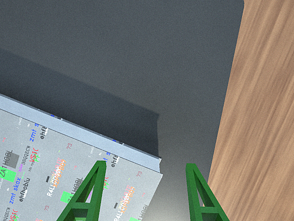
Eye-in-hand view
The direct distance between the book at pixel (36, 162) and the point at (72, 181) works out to 3.2 cm.
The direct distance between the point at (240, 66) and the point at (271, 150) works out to 8.0 cm.
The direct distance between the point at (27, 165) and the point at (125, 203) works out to 8.3 cm.
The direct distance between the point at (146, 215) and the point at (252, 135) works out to 12.3 cm.
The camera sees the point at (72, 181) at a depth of 18.9 cm.
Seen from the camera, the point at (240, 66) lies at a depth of 19.9 cm.
